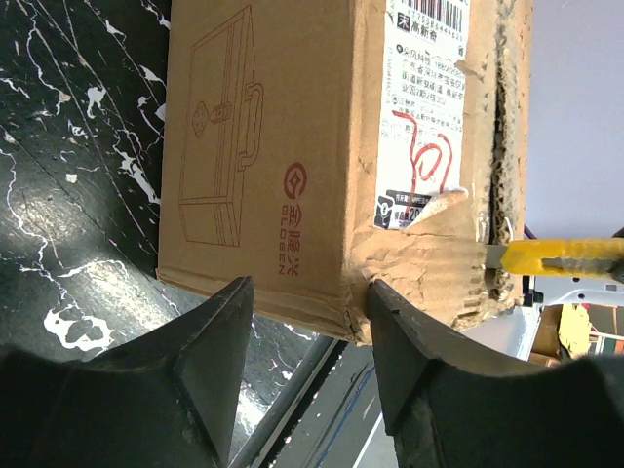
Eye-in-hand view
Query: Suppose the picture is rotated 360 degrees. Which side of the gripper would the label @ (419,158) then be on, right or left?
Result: right
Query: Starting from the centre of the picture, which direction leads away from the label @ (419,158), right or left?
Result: left
